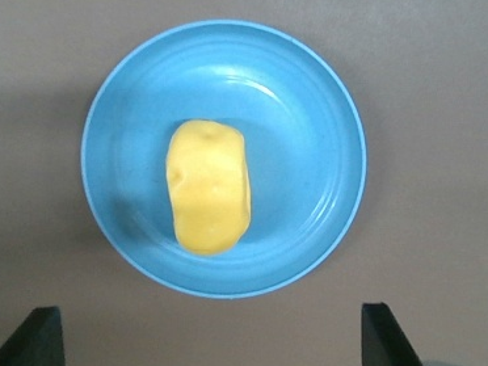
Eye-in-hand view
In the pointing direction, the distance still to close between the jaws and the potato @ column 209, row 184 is 16.4 cm.
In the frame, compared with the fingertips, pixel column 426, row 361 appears lower.
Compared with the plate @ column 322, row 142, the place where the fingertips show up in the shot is lower.
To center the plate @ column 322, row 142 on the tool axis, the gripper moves 6.7 cm right and 2.8 cm up.
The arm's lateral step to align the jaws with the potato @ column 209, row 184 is 1.1 cm left.
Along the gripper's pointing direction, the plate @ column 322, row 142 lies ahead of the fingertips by 20.2 cm.
